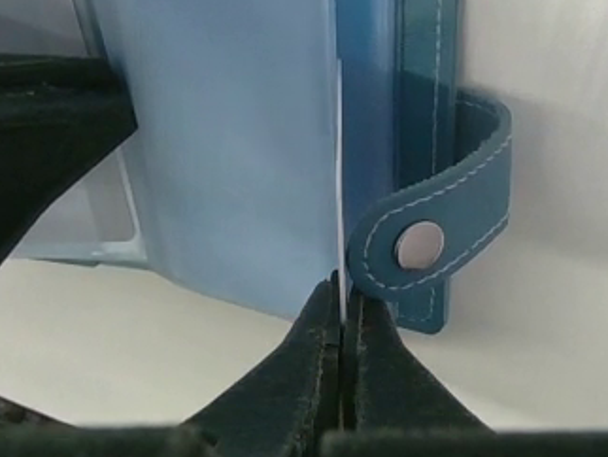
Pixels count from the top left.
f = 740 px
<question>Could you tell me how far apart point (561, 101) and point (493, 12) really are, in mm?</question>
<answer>22mm.</answer>
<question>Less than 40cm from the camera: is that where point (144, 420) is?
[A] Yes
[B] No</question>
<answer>A</answer>
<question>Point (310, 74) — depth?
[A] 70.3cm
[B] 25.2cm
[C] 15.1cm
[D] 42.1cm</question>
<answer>C</answer>
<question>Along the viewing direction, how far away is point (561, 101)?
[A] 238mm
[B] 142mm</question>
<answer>B</answer>
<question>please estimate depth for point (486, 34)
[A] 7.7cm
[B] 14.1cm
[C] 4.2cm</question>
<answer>B</answer>
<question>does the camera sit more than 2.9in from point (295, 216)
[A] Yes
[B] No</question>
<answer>A</answer>
